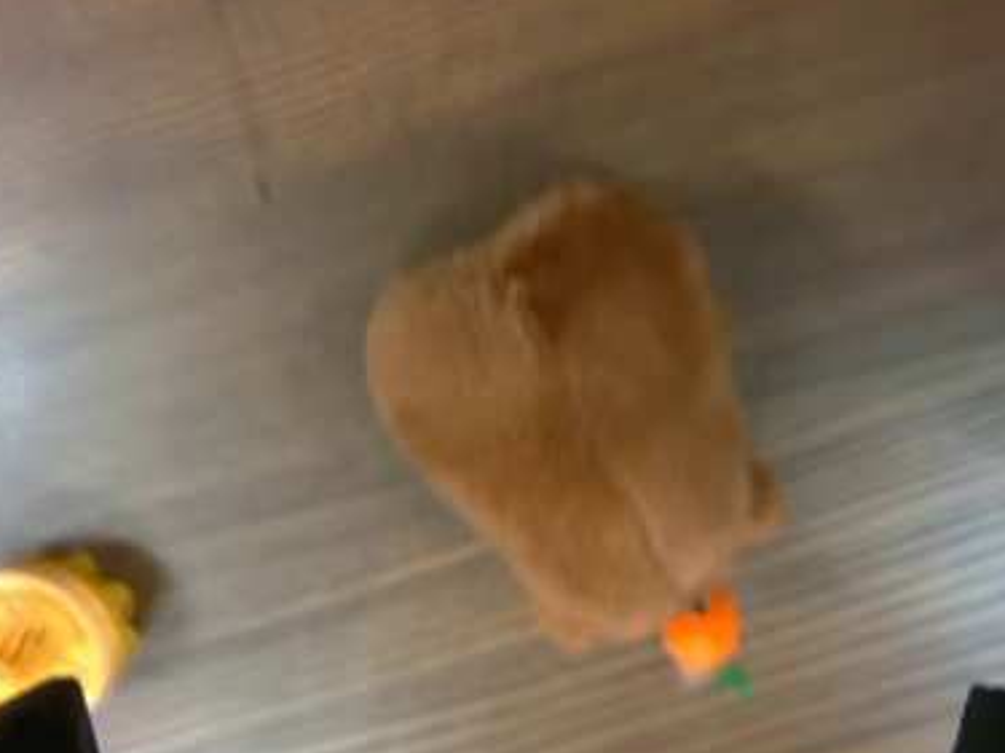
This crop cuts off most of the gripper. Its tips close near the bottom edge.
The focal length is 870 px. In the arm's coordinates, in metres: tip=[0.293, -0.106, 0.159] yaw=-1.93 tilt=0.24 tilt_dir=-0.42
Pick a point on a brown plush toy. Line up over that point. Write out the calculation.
Brown plush toy: at (548, 349)
Going straight down, the gripper lands at: (525, 484)
Error right in the image ≈ 0.004 m
Error up in the image ≈ 0.029 m
Image right, in the arm's axes = (cos(yaw), sin(yaw)) = (cos(-1.93), sin(-1.93)) = (-0.352, -0.936)
Image up, in the arm's axes = (-sin(yaw), cos(yaw)) = (0.936, -0.352)
Move = error right * image right + error up * image up = 0.004 * (-0.352, -0.936) + 0.029 * (0.936, -0.352) = (0.026, -0.014) m
New position = tip + move = (0.293, -0.106) + (0.026, -0.014) = (0.319, -0.120) m
Distance to move = sqrt(0.026^2 + (-0.014)^2) = 0.030 m
Lined up before moving (within 0.02 m)? 0.030 >= 0.02, so no
